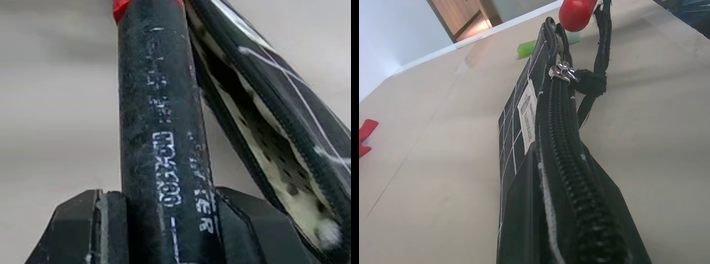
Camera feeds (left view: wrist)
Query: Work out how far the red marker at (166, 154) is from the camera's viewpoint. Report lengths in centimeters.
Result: 9.2 centimeters
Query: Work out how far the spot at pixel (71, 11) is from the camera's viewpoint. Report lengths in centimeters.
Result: 29.2 centimeters
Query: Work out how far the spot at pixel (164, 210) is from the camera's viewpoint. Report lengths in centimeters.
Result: 8.3 centimeters
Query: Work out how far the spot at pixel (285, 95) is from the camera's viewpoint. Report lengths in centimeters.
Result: 18.7 centimeters
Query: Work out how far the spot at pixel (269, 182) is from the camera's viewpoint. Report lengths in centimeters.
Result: 19.2 centimeters
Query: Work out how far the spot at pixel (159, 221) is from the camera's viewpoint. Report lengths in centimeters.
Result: 8.1 centimeters
